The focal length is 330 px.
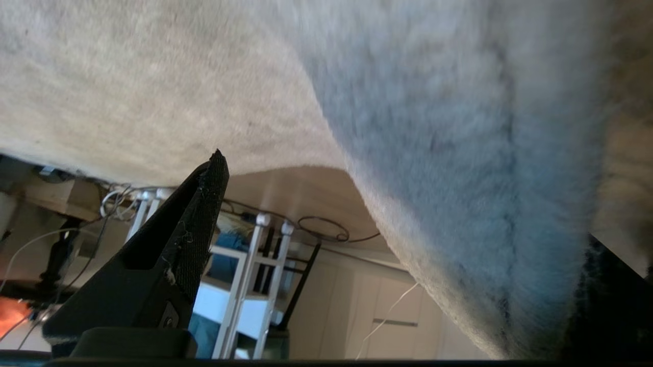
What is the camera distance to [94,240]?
165.2cm

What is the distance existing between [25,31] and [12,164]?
48.08 inches

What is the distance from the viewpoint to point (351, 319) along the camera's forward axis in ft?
6.803

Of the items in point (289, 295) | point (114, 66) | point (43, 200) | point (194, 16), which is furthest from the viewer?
point (289, 295)

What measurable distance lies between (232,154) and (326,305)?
5.493ft

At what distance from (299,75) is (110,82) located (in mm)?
221

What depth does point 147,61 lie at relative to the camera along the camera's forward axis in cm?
27.4

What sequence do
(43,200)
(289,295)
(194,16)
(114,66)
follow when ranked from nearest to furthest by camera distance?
(194,16) → (114,66) → (43,200) → (289,295)

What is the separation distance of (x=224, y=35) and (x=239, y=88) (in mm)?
74

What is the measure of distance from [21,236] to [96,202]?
0.308 metres

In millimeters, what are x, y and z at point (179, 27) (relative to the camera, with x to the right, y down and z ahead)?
(-98, -109, 217)

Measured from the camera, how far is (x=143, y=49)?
0.255 metres

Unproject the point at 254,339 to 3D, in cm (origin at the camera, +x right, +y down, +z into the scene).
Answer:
(-25.8, 53.5, 117.6)

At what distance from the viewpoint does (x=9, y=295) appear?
1320 mm

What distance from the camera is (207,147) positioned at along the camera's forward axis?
19.76 inches

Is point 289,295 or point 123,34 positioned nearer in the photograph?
point 123,34

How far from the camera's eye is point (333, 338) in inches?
79.35

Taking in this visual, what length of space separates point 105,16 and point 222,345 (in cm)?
107.9

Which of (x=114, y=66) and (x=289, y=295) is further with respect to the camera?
(x=289, y=295)

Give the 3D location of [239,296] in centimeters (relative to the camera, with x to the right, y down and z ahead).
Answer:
(-29.0, 35.5, 109.3)

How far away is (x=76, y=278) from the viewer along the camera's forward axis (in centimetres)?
161.9

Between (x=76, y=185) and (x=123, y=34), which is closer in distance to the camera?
(x=123, y=34)

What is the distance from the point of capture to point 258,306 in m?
1.188
